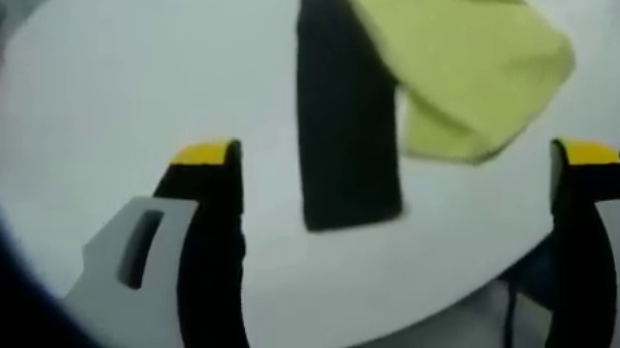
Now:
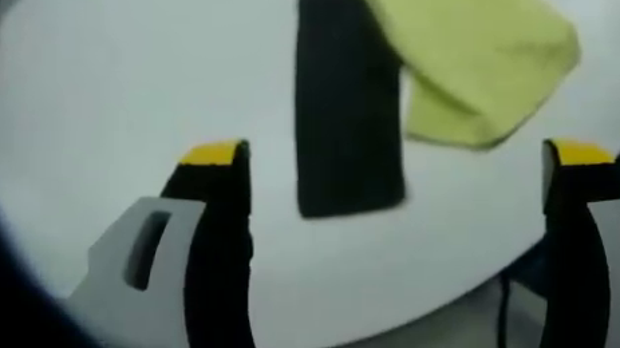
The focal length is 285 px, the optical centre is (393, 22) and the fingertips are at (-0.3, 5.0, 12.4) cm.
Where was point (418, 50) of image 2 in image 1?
[412, 69]
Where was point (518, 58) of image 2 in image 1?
[512, 72]
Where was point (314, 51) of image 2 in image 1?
[312, 73]
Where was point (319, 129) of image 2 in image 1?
[320, 147]
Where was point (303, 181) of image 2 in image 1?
[307, 196]
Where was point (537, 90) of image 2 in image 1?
[531, 103]
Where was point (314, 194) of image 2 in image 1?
[318, 208]
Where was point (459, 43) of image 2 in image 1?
[453, 60]
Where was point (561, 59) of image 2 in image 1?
[556, 70]
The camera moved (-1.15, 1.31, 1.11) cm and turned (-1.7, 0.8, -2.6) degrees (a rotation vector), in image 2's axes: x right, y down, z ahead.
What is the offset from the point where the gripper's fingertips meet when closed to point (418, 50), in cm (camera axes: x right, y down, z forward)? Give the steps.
Same point in image 1: (412, 69)
Lens distortion: small
With the camera's turn undone = (412, 69) rotated by (1.7, -0.8, 2.6) degrees = (406, 61)
Parallax in x = 406 - 418 = -12 px
Pixels from centre = 406 - 393 = 13 px
Depth = (focal length · move right - pixels from centre · move ahead) / parallax = (285 · (-1.15) - 13 · 1.11) / (-12) = (-327.75 - 14.43) / (-12) = -342.18 / (-12) = 28.5 cm
Right of the camera = (x - centre x) · depth / focal length = (418 - 393) · 28.5 / 285 = 2.5 cm
Down from the camera = (y - centre y) · depth / focal length = (50 - 22) · 28.5 / 285 = 2.8 cm
Offset = (right, down, depth) - fingertips = (2.5, 2.8, 28.5) - (-0.3, 5.0, 12.4) = (2.8, -2.2, 16.1) cm
If I closed now, would that point be between the fingertips? no
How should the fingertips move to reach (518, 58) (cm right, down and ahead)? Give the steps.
Same point in image 1: (512, 72)
Lens distortion: too large to triangulate
Depth by eye ≈ 29.1 cm
Right of the camera ≈ 13.8 cm
Down from the camera ≈ 3.9 cm
Offset = (right, down, depth) - fingertips = (13.8, 3.9, 29.1) - (-0.3, 5.0, 12.4) = (14.1, -1.1, 16.7) cm
If I closed now, would that point be between the fingertips? no
